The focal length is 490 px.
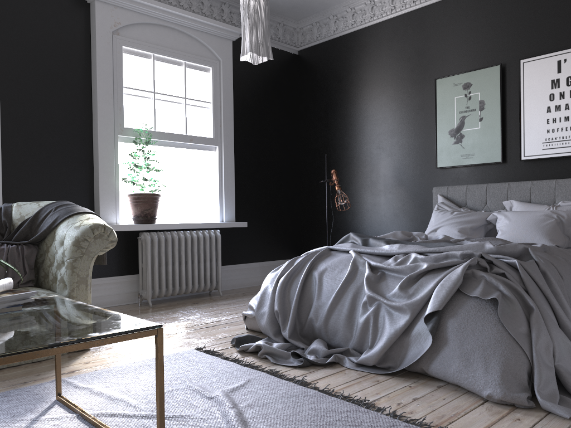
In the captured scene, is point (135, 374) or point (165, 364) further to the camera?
point (165, 364)

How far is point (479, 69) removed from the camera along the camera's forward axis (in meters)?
5.53

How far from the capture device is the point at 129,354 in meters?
3.54

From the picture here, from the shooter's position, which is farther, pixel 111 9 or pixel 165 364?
pixel 111 9

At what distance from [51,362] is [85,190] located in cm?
243

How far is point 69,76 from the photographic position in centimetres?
522

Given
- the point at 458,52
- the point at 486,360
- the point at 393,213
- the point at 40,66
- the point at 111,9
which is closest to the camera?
the point at 486,360

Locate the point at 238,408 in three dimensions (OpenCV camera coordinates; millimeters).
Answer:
(-236, 924, 2477)

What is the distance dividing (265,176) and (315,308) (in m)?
3.86

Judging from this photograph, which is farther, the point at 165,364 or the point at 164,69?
the point at 164,69

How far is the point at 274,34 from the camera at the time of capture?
7.21 meters

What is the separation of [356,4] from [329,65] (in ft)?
2.93

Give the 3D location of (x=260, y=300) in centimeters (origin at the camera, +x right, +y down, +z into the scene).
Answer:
(-20, 60, 390)

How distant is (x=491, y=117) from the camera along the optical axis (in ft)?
17.9

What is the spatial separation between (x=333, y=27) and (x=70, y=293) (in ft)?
17.3

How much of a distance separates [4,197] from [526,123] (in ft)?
17.4

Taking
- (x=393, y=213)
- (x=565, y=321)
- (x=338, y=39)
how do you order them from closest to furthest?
(x=565, y=321), (x=393, y=213), (x=338, y=39)

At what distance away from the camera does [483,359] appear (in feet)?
8.52

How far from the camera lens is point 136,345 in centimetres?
378

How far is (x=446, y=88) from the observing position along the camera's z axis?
582cm

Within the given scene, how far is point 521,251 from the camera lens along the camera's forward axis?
316cm

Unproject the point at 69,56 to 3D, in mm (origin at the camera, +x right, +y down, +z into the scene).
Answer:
(-2276, -1768, 5222)

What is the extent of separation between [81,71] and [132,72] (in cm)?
57
